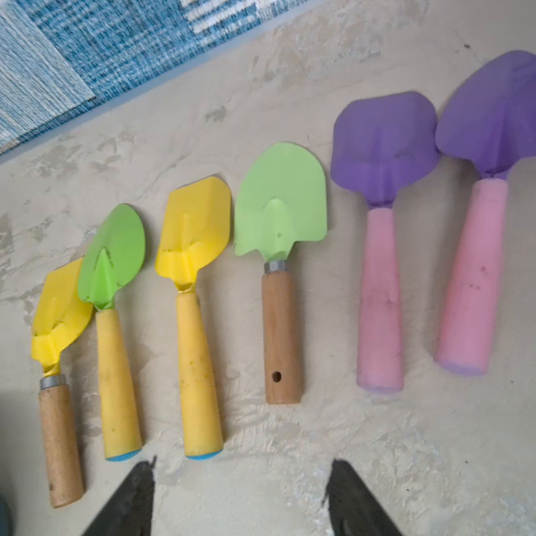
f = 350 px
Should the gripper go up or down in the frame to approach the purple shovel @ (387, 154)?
Up.
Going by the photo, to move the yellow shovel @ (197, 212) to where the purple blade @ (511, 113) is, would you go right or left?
Right.
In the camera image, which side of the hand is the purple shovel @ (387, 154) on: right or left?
Right.
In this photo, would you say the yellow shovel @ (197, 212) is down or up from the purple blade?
Down.
